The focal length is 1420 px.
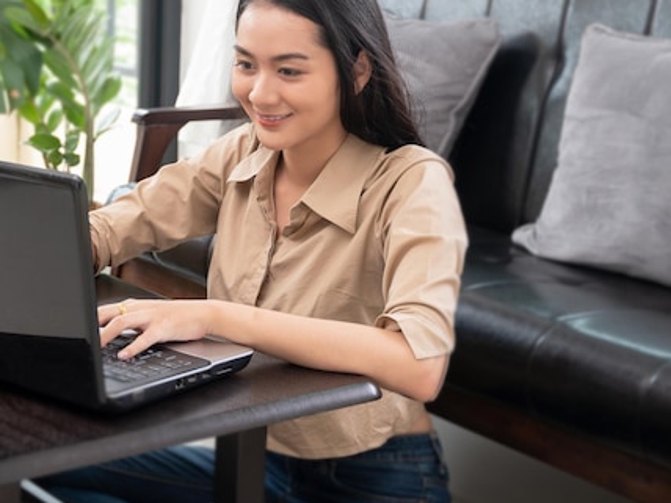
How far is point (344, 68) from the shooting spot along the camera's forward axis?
5.41 feet

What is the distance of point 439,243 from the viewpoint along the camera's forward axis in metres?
1.53

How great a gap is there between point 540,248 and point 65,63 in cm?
163

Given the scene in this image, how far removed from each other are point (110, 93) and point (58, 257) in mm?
2647

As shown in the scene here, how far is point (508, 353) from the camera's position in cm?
225

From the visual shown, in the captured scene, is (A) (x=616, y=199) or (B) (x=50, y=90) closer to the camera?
(A) (x=616, y=199)

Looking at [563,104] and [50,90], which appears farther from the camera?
[50,90]

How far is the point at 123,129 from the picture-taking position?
469 cm

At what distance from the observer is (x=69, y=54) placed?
149 inches

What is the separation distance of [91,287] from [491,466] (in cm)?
170

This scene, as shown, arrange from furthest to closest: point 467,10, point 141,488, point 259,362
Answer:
point 467,10, point 141,488, point 259,362

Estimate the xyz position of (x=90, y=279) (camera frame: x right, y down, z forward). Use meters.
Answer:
(-0.22, 0.03, 1.26)

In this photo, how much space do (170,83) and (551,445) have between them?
2.34 metres

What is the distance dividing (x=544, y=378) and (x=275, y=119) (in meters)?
0.75

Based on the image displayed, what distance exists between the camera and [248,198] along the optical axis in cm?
183

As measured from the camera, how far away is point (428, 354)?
1466 millimetres

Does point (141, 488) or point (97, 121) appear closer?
point (141, 488)

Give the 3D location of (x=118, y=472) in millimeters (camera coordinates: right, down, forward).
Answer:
(-328, 334, 2142)

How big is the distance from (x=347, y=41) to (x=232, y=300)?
372 mm

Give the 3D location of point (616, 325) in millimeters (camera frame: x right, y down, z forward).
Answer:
(436, 114, 2223)

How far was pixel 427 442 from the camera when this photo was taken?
78.0 inches

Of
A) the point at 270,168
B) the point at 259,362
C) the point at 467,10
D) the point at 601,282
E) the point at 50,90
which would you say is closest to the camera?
the point at 259,362

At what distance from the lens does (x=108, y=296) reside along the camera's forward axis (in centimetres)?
169
